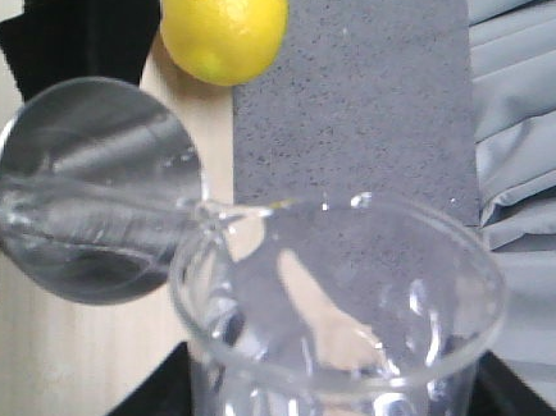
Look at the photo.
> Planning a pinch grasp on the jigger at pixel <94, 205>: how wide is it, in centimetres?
4.4 centimeters
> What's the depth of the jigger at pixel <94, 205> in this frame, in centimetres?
14.3 centimeters
